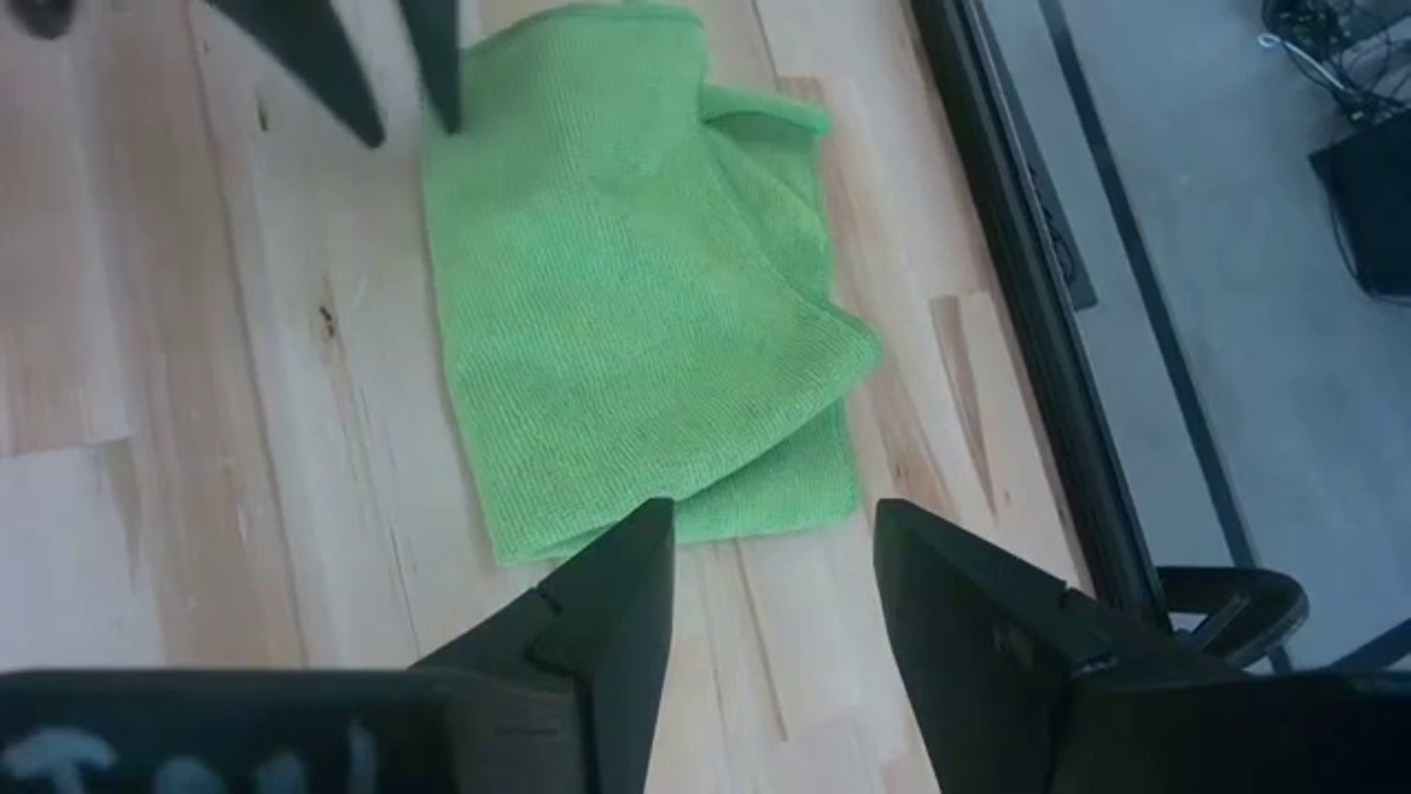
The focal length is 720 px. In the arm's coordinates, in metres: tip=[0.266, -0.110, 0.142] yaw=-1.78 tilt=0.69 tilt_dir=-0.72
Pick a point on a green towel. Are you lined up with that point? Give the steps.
Green towel: pixel (658, 356)
Spot straight below the gripper: (572, 547)
Gap right in the picture ≈ 0.026 m
Gap up in the picture ≈ 0.069 m
Picture right, in the arm's axes = (cos(yaw), sin(yaw)) = (cos(-1.78), sin(-1.78)) = (-0.208, -0.978)
Picture up, in the arm's axes = (-sin(yaw), cos(yaw)) = (0.978, -0.208)
Move = gap right × picture right + gap up × picture up = 0.026 × (-0.208, -0.978) + 0.069 × (0.978, -0.208) = (0.062, -0.040) m
Target = tip + move = (0.266, -0.110) + (0.062, -0.040) = (0.328, -0.150) m
Distance to move = √(0.062² + (-0.040)²) = 0.074 m
Lined up (within 0.02 m)? 0.074 ≥ 0.02, so no
